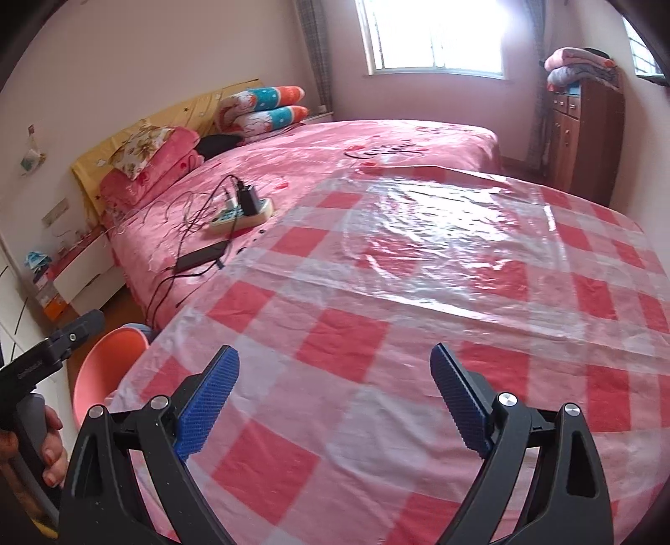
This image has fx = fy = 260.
[request] distance from camera to the red-and-white checked tablecloth at 419,302 (inches)?
[reply] Approx. 8.0 in
[request] Verify: the surface at 307,350 has smaller depth from the camera than the surface at 284,485.
[reply] No
[request] If I drew a straight line from the surface at 441,78 to the red-and-white checked tablecloth at 419,302, how long would it be (inches)?
[reply] Approx. 102.8 in
[request] Which one is deeper in the image, the surface at 191,276 or the surface at 186,399?
[reply] The surface at 191,276
[request] What's the depth of the surface at 258,152 in this frame (inches)?
[reply] Approx. 49.9 in
[request] I want the one farther from the camera, the surface at 441,78 or the surface at 449,376.
[reply] The surface at 441,78
[request] What distance separates the surface at 186,399 from the surface at 258,152 (inches)?
[reply] Approx. 57.4 in
